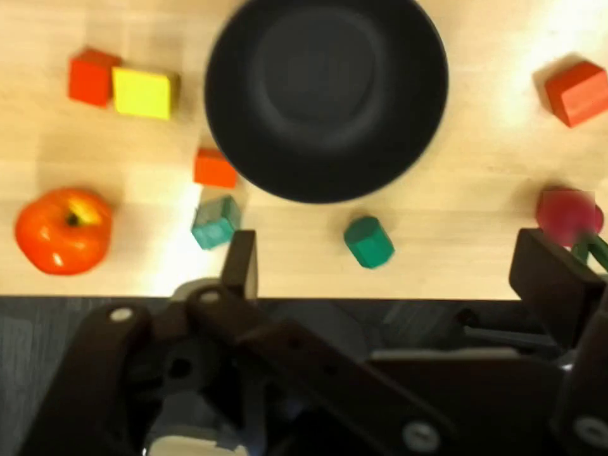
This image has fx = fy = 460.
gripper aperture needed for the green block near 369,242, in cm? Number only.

3.9

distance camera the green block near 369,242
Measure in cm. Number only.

43.5

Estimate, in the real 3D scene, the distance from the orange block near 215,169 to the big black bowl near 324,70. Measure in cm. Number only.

12.4

